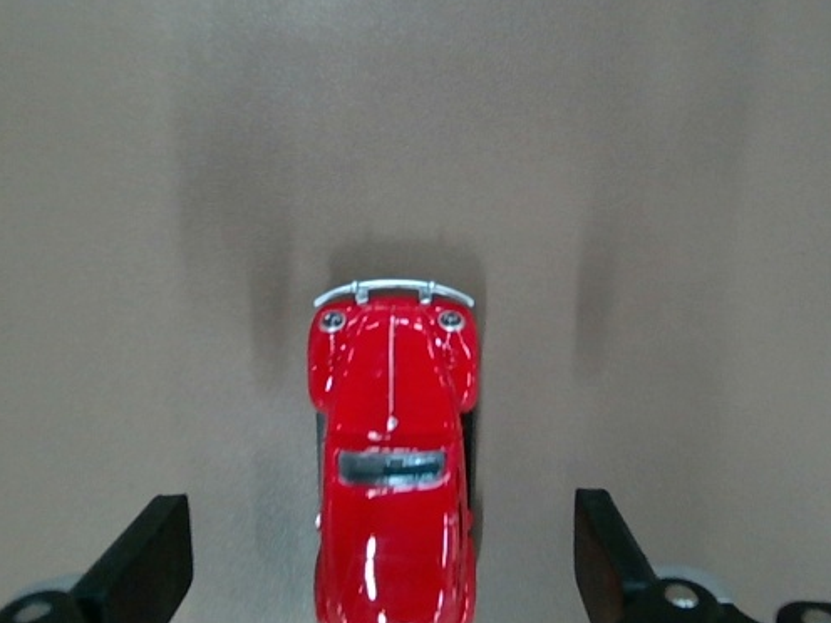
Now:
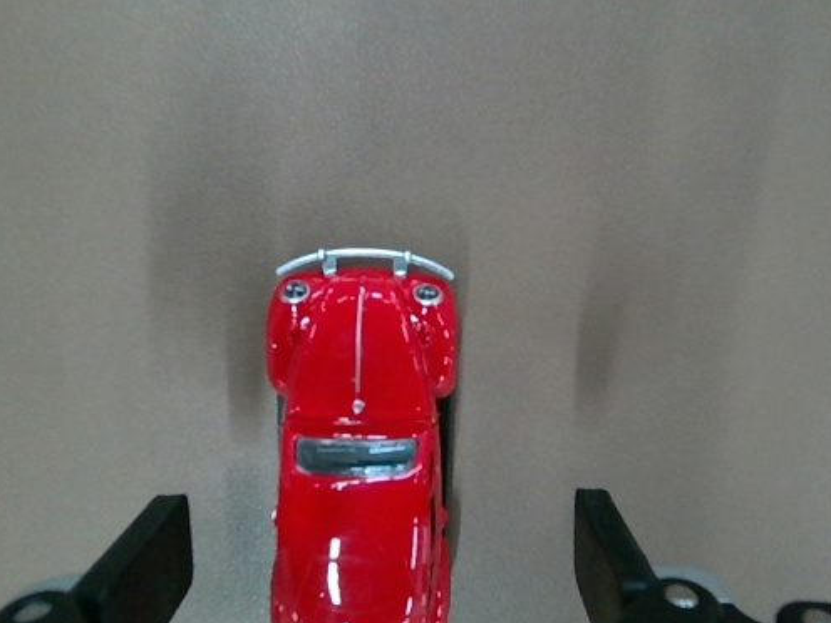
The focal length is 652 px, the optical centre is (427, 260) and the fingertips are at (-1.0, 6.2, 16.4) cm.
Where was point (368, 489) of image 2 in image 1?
[401, 496]
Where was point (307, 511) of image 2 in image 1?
[347, 516]
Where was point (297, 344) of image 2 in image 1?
[336, 368]
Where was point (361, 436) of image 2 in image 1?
[395, 449]
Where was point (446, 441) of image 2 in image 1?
[469, 449]
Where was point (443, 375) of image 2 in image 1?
[466, 392]
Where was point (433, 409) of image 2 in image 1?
[458, 423]
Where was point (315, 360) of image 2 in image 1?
[352, 382]
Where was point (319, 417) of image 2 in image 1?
[357, 434]
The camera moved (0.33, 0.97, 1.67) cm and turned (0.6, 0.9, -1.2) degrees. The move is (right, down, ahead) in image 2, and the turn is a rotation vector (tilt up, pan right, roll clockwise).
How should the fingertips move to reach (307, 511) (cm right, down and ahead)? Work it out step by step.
Match in image 1: (347, 516)
Lens distortion: small
Without the rotation = (347, 516) rotated by (-0.6, -0.9, 1.2) degrees = (331, 523)
Shift in x = 331 - 307 = 24 px
Pixels from centre = 331 - 427 = -96 px
Depth = (focal length * move right - pixels from centre * move ahead) / shift = (652 * 0.33 - (-96) * 1.67) / 24 = (215.16 - (-160.32)) / 24 = 375.48 / 24 = 15.6 cm
Right of the camera = (x - centre x) * depth / focal length = (307 - 427) * 15.6 / 652 = -2.9 cm
Down from the camera = (y - centre y) * depth / focal length = (511 - 260) * 15.6 / 652 = 6.0 cm
Offset = (right, down, depth) - fingertips = (-2.9, 6.0, 15.6) - (-1.0, 6.2, 16.4) = (-1.9, -0.2, -0.8) cm
Between the fingers? yes
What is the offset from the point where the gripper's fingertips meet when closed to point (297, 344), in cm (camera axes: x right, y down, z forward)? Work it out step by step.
Match in image 1: (336, 368)
Lens distortion: small
Without the rotation = (336, 368) rotated by (-0.6, -0.9, 1.2) degrees = (323, 373)
Shift in y = 373 - 344 = 29 px
Pixels from centre = 373 - 260 = 113 px
Depth = (focal length * move down - pixels from centre * move ahead) / shift = (652 * 0.97 - 113 * 1.67) / 29 = (632.44 - 188.71) / 29 = 443.73 / 29 = 15.3 cm
Right of the camera = (x - centre x) * depth / focal length = (297 - 427) * 15.3 / 652 = -3.1 cm
Down from the camera = (y - centre y) * depth / focal length = (344 - 260) * 15.3 / 652 = 2.0 cm
Offset = (right, down, depth) - fingertips = (-3.1, 2.0, 15.3) - (-1.0, 6.2, 16.4) = (-2.1, -4.2, -1.1) cm
Between the fingers? no
